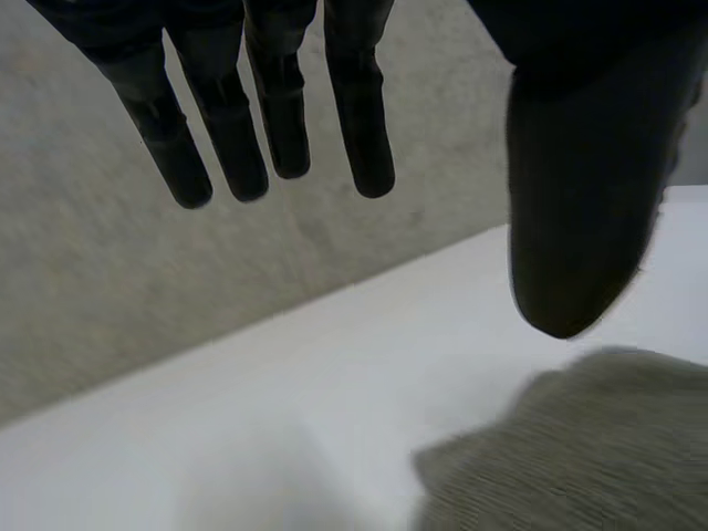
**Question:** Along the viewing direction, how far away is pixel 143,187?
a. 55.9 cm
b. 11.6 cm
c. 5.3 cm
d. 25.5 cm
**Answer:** a. 55.9 cm

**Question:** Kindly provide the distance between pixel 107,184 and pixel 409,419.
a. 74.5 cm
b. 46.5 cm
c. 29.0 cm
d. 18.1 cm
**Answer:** b. 46.5 cm

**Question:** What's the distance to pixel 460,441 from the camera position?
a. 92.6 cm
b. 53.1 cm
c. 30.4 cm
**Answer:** c. 30.4 cm

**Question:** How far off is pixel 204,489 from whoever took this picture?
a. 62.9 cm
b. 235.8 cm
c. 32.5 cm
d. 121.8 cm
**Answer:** c. 32.5 cm

